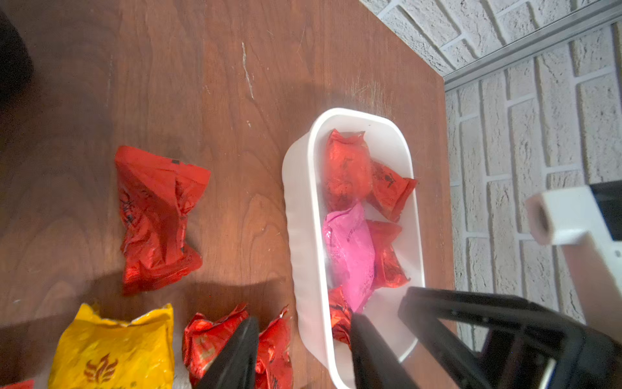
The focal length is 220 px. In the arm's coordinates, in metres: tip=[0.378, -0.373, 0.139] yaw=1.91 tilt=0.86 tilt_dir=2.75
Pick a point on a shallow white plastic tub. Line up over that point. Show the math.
Shallow white plastic tub: at (305, 209)
Going straight down, the gripper lands at: (221, 276)
Gap right in the image: about 0.056 m
Gap up in the image: about 0.054 m
Image right, in the arm's axes = (cos(yaw), sin(yaw)) = (cos(1.91), sin(1.91)) = (-0.333, 0.943)
Image up, in the arm's axes = (-sin(yaw), cos(yaw)) = (-0.943, -0.333)
Move = gap right * image right + gap up * image up = 0.056 * (-0.333, 0.943) + 0.054 * (-0.943, -0.333) = (-0.070, 0.035) m
Goal = tip + move = (0.378, -0.373) + (-0.070, 0.035) = (0.308, -0.338) m
Distance to move = sqrt((-0.070)^2 + 0.035^2) = 0.078 m
Lined up already (within 0.02 m)? 0.078 >= 0.02, so no
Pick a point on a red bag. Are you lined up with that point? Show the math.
Red bag: at (160, 185)
Going straight down, the gripper lands at: (221, 276)
Gap right in the image: about -0.051 m
Gap up in the image: about 0.065 m
Image right, in the arm's axes = (cos(yaw), sin(yaw)) = (cos(1.91), sin(1.91)) = (-0.333, 0.943)
Image up, in the arm's axes = (-sin(yaw), cos(yaw)) = (-0.943, -0.333)
Move = gap right * image right + gap up * image up = -0.051 * (-0.333, 0.943) + 0.065 * (-0.943, -0.333) = (-0.044, -0.070) m
Goal = tip + move = (0.378, -0.373) + (-0.044, -0.070) = (0.334, -0.443) m
Distance to move = sqrt((-0.044)^2 + (-0.070)^2) = 0.083 m
Lined up (within 0.02 m)? 0.083 >= 0.02, so no
